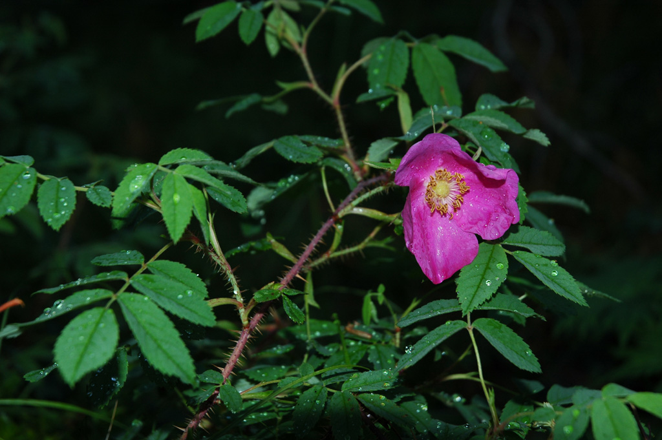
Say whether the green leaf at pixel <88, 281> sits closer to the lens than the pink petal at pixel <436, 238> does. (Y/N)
Y
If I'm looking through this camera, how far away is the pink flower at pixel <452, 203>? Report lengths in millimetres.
258mm
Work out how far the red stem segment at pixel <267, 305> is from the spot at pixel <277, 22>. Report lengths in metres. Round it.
0.16m
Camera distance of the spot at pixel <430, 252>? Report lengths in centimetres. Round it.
24cm
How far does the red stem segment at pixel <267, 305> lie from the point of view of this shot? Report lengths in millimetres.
235mm
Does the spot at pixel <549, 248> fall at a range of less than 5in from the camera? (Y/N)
N
